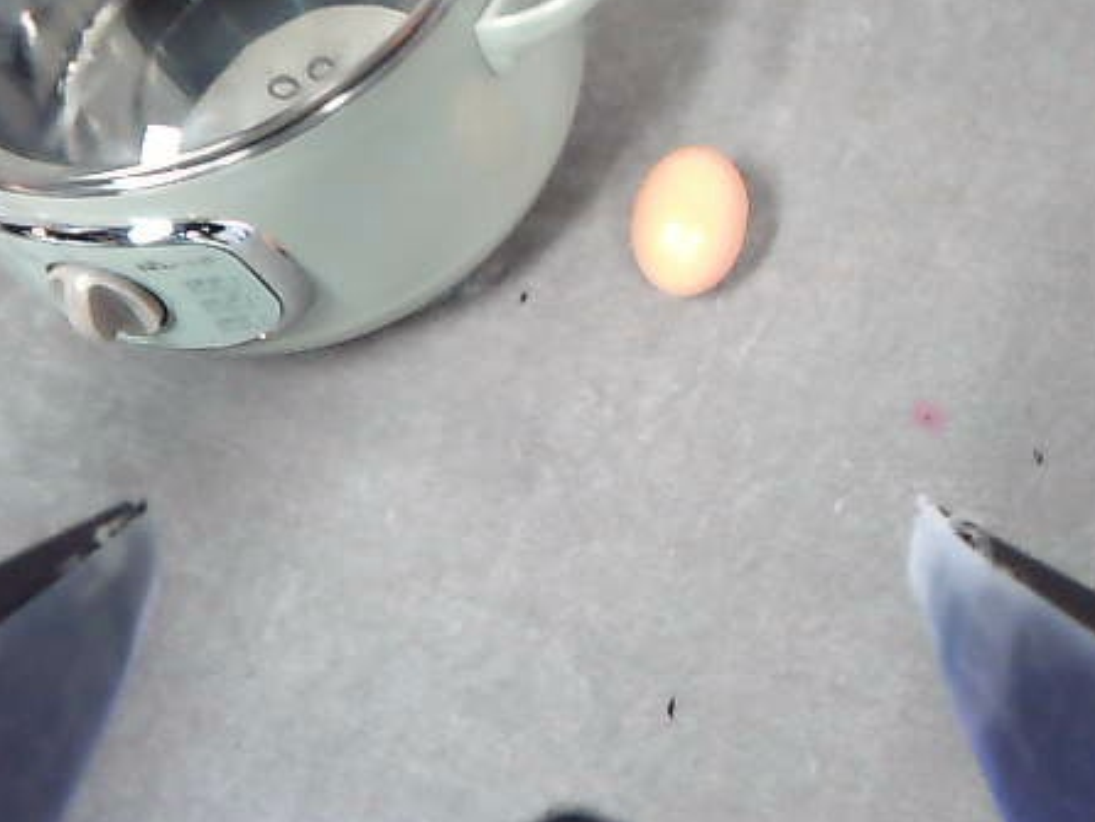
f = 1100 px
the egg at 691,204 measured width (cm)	4.2
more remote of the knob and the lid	lid
